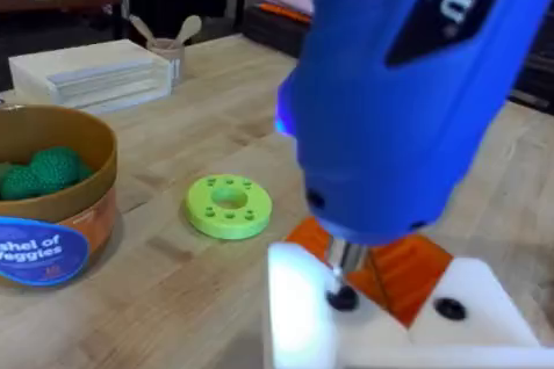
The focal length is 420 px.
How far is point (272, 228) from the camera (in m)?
0.439
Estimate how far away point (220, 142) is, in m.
0.563
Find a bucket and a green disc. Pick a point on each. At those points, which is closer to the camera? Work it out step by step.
Bucket: pixel (29, 240), depth ≈ 29.4 cm
Green disc: pixel (228, 202), depth ≈ 44.7 cm
Compare the depths: 29.4 < 44.7
Answer: bucket
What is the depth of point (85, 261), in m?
0.344
